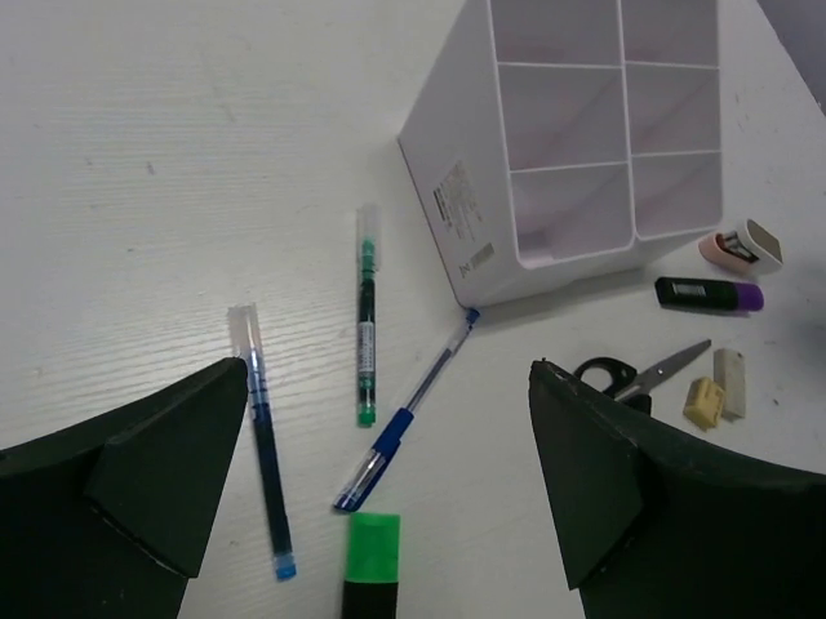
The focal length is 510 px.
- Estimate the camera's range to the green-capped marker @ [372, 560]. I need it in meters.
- 0.249 m
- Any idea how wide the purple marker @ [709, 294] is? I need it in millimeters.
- 27 mm
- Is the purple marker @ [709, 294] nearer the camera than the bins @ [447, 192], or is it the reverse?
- the bins
